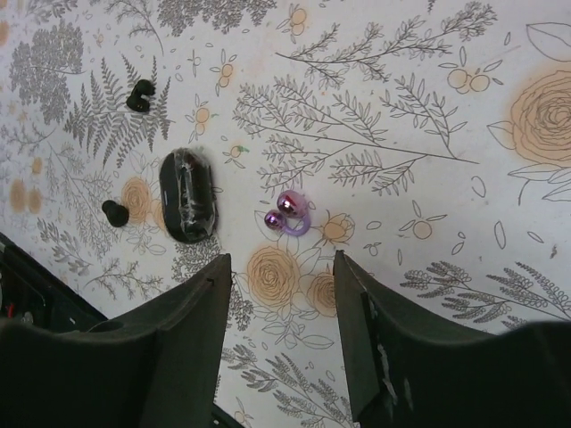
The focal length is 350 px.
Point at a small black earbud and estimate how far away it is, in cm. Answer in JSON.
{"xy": [118, 214], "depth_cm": 29.4}
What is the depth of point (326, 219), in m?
0.209
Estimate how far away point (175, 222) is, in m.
0.238
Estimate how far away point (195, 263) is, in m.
0.262
